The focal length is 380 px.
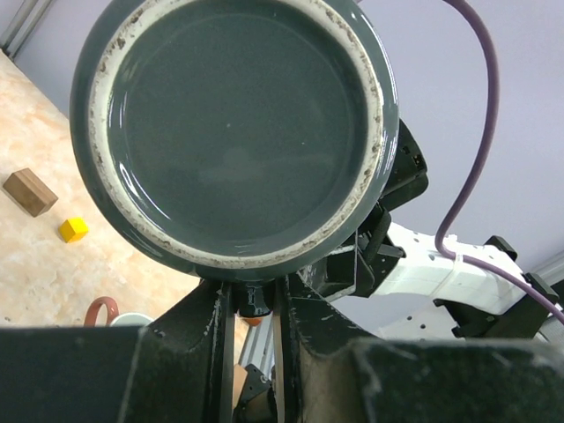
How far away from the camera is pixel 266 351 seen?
0.739 m

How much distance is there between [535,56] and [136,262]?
741 mm

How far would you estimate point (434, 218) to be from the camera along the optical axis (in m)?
0.758

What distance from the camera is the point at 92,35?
3.28 inches

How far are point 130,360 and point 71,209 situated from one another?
615mm

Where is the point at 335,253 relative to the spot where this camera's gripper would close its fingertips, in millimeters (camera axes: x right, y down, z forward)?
(40, 4, 68)

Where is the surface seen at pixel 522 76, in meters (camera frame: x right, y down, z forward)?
(0.403, -0.228, 0.666)

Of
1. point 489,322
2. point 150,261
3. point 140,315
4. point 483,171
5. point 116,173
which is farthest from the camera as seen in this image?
point 483,171

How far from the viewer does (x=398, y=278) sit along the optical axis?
371 millimetres

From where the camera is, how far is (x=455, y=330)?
0.487 meters

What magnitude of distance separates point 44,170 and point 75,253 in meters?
0.156

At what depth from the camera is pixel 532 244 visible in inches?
30.06

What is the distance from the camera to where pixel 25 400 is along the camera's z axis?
2.9cm

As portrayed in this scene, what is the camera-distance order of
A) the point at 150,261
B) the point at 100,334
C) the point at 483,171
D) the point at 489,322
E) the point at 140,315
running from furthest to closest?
the point at 483,171
the point at 150,261
the point at 489,322
the point at 140,315
the point at 100,334

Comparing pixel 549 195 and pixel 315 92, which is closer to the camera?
pixel 315 92

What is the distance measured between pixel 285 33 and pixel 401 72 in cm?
65.8

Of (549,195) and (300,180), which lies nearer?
(300,180)

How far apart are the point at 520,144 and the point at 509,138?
0.070ft

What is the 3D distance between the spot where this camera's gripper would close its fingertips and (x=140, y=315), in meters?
0.323

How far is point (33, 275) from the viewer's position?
1.475ft

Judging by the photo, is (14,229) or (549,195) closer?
(14,229)

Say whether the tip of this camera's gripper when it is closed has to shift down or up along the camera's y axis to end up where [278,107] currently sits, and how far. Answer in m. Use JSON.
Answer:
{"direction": "up", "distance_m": 0.044}

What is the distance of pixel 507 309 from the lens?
439 millimetres

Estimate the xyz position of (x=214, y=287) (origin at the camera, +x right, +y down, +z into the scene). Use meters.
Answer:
(-0.018, 0.021, 0.103)

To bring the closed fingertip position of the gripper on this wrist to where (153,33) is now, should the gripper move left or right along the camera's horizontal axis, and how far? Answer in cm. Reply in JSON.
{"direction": "left", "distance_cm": 1.8}

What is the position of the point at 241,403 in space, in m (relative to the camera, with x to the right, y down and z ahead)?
(-0.063, 0.298, 0.586)

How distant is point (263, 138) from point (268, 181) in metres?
0.011
